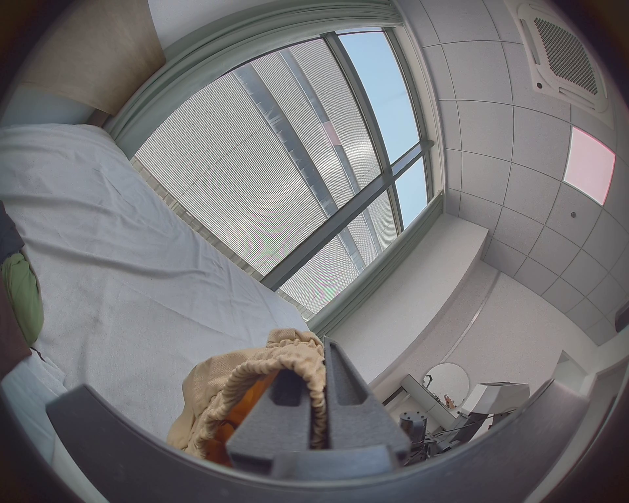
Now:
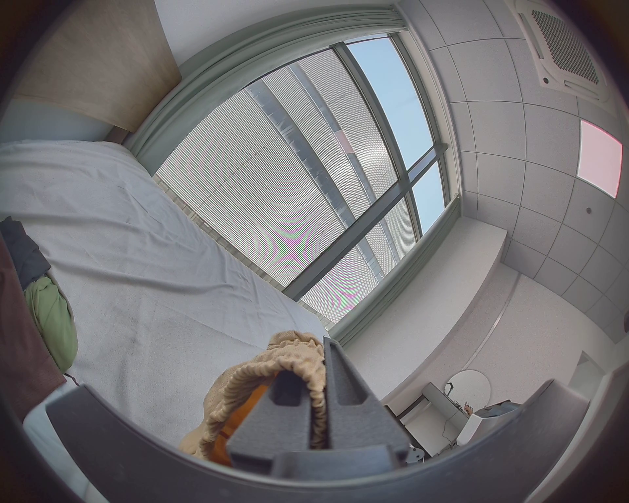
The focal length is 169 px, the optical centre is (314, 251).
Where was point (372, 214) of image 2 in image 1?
[354, 205]
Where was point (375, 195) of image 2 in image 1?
[360, 189]
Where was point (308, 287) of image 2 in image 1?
[287, 276]
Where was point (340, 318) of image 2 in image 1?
[320, 309]
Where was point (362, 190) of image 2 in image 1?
[348, 184]
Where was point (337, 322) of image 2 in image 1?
[316, 312]
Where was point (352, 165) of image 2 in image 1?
[338, 157]
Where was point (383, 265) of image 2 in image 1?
[365, 257]
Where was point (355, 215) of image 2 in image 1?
[338, 207]
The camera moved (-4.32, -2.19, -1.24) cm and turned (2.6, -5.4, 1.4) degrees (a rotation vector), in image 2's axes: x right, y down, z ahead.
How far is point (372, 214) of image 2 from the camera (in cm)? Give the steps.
Same point in image 1: (354, 205)
Lens distortion: small
Corrected for the turn = (354, 205) rotated by (-2.6, 5.4, -1.4) degrees = (370, 211)
Parallax in y = 211 - 214 = -3 px, too small to triangulate
Depth ≈ 152.0 cm
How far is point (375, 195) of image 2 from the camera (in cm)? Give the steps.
Same point in image 1: (360, 189)
Lens distortion: small
Corrected for the turn = (360, 189) rotated by (-2.6, 5.4, -1.4) degrees = (375, 195)
Parallax in x = 375 - 375 = 0 px, too small to triangulate
Depth ≈ 156.2 cm
